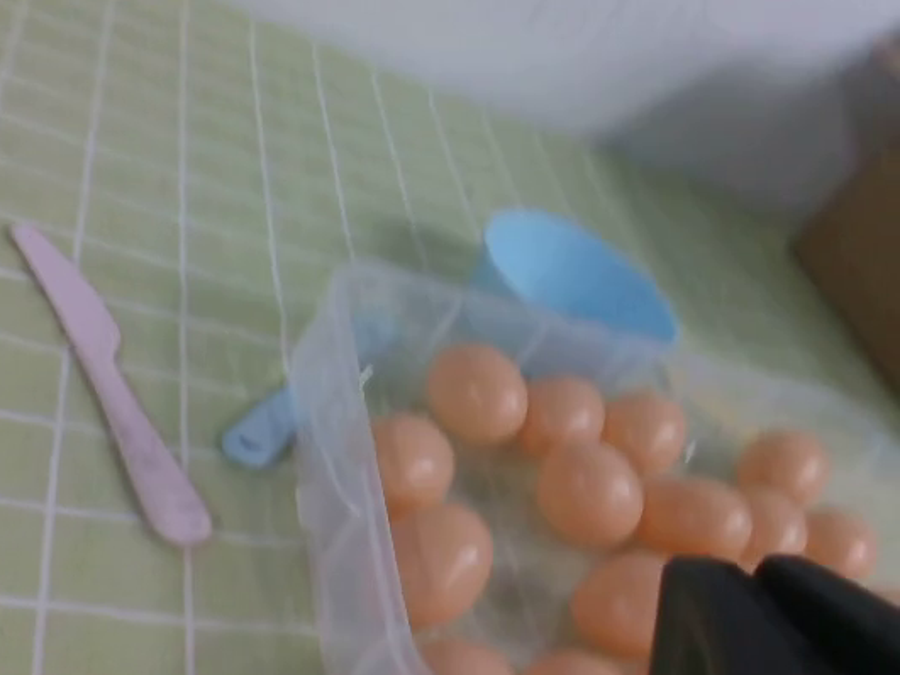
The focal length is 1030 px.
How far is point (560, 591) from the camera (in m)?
0.405
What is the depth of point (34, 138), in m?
0.464
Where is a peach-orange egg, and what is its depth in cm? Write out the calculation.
Location: (443, 545)
Endpoints: (432, 507), (458, 614)
Apparent size = √((458 − 432)² + (614 − 507)²) = 110 px
True size ≈ 3.8 cm
Depth = focal length × true size / apparent size = 1030 × 3.8 / 110 = 35.6 cm
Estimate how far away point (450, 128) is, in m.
0.679
